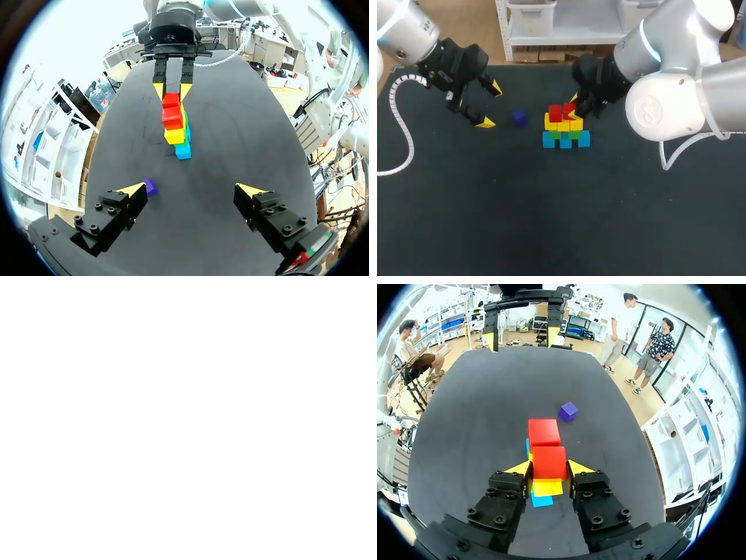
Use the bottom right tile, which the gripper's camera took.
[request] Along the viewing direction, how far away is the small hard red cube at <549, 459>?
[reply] About 98 mm.
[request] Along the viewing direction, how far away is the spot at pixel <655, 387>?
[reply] About 2287 mm.
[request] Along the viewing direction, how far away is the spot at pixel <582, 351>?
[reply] About 2442 mm.
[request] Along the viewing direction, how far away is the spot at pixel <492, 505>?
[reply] About 48 mm.
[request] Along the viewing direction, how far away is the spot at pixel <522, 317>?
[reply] About 2506 mm.
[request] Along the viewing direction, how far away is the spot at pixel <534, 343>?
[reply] About 2252 mm.
